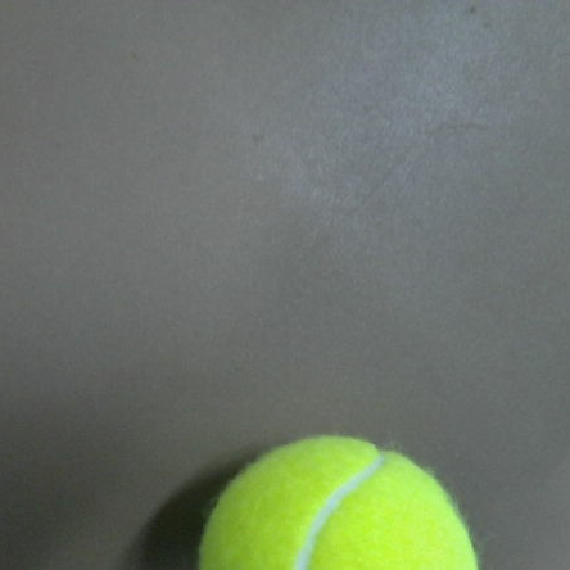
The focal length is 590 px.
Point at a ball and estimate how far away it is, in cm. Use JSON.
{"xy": [330, 526], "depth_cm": 13.2}
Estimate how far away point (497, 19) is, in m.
0.202
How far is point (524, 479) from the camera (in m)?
0.203
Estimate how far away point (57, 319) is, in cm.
17.8
